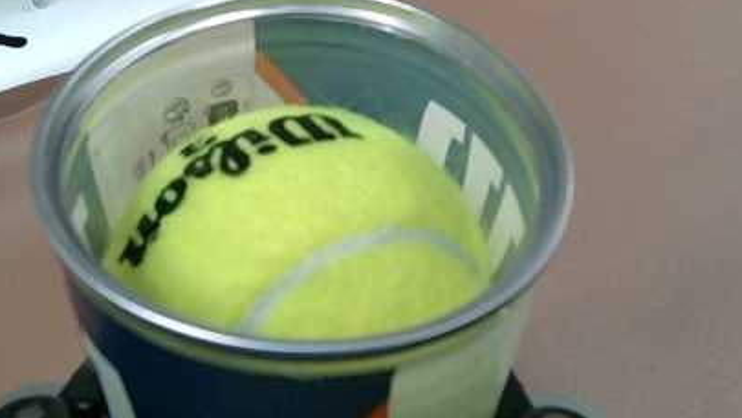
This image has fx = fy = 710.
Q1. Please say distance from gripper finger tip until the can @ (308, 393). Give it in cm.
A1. Distance from the claw tips to the can @ (308, 393) is estimated at 7.8 centimetres.

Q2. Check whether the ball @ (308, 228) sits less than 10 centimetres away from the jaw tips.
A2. yes

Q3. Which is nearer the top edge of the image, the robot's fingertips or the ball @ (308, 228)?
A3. The ball @ (308, 228) is closer to the top edge than the robot's fingertips.

